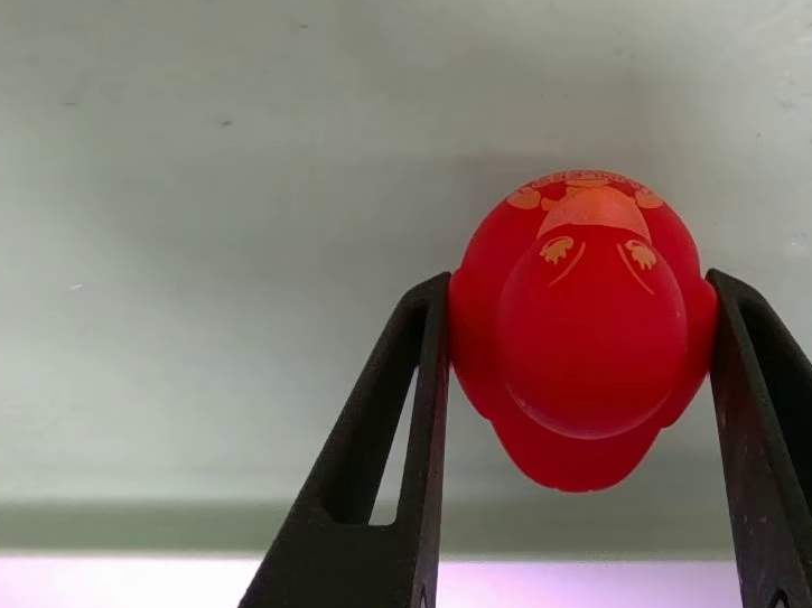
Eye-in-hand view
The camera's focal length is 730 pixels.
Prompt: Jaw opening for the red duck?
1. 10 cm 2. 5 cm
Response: 2. 5 cm

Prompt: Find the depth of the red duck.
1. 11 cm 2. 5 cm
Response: 1. 11 cm

